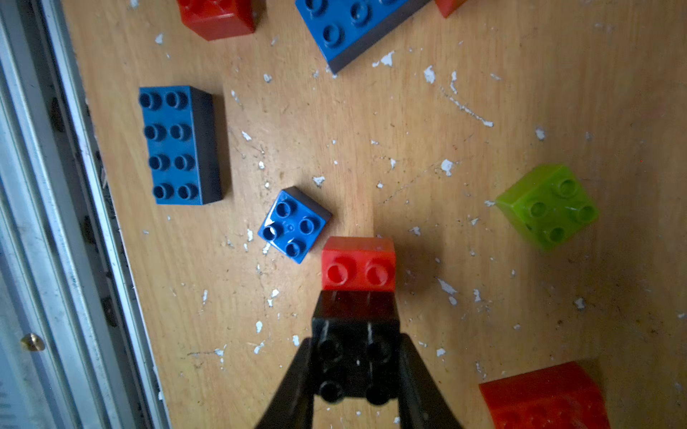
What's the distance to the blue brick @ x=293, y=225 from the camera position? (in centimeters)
13.9 cm

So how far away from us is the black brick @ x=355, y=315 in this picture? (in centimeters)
8.5 cm

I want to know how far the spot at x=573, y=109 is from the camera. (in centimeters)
13.0 cm

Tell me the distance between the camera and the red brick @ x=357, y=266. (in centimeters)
9.9 cm

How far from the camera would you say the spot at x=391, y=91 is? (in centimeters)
13.7 cm

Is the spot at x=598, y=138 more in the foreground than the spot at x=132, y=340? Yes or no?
yes

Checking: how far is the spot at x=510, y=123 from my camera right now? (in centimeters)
13.4 cm

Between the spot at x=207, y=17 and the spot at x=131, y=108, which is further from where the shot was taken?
the spot at x=131, y=108

